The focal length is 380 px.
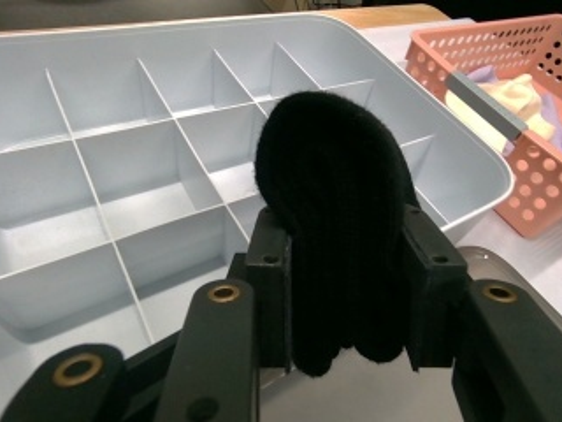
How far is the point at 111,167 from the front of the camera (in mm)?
257

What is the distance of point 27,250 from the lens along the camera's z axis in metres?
0.240

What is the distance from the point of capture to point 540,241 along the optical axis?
1.060 feet

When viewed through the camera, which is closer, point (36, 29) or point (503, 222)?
point (503, 222)

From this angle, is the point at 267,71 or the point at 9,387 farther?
the point at 267,71

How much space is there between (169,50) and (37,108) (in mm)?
104

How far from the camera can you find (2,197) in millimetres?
234

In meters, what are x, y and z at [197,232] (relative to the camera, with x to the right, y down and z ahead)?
(-0.048, 0.013, 0.224)

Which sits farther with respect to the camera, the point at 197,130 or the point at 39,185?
the point at 197,130

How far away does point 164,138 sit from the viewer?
0.262m

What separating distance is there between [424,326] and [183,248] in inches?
6.96

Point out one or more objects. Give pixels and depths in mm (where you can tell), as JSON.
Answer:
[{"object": "black sock", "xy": [336, 211]}, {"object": "grey box", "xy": [41, 211], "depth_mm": 255}]

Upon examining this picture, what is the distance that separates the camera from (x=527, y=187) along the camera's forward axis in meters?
0.302

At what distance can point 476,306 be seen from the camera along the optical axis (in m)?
0.065

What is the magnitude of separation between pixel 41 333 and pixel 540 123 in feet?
1.613

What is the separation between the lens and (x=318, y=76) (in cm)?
37.9

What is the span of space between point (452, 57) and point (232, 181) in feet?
0.932

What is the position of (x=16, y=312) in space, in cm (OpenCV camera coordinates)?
(-13.1, 5.0, 19.5)
